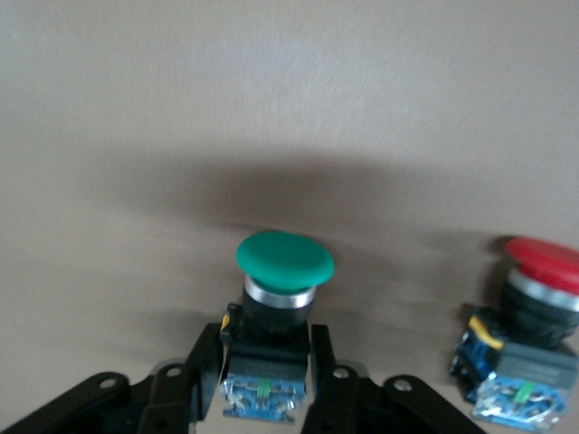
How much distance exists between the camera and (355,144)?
0.153 meters

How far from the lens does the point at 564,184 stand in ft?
0.497

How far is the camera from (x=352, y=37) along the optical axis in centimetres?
14.3

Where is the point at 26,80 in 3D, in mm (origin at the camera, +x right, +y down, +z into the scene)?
(-118, -62, 154)

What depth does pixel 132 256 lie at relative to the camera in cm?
17.1

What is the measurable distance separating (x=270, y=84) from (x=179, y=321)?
0.404 ft

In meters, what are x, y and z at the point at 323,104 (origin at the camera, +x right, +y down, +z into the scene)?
(0.014, -0.049, 0.150)

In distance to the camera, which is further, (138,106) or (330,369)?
(138,106)

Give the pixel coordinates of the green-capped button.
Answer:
(284, 259)

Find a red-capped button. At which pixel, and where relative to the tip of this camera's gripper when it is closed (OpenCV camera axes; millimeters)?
(533,298), offset (109, -27, -23)

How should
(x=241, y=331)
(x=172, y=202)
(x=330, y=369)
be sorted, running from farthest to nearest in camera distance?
(x=172, y=202), (x=241, y=331), (x=330, y=369)

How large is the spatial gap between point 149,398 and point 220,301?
0.069 metres

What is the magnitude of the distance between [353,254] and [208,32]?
116mm

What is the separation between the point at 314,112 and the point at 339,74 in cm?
1.9

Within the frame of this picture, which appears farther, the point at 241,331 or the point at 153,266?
the point at 153,266

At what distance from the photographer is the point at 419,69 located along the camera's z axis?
144 millimetres

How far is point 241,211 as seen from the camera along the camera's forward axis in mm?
163

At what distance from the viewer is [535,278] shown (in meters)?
0.141

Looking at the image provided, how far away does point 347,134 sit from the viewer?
0.152 meters
